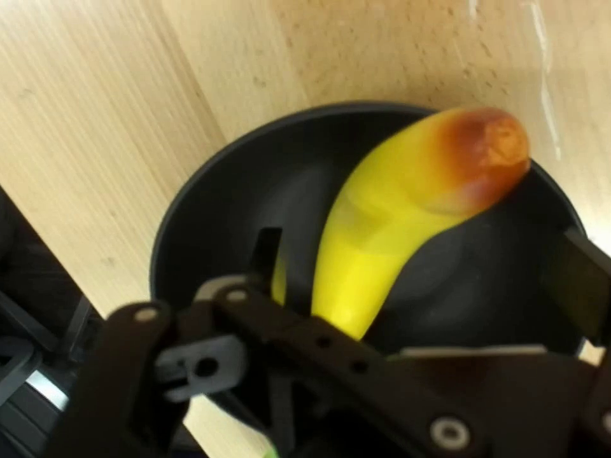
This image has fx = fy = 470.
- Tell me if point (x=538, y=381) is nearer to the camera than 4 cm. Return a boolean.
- false
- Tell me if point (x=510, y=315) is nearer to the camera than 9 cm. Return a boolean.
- false
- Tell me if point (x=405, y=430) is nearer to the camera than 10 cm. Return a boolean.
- true
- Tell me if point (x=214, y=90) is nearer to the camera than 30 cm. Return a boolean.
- true
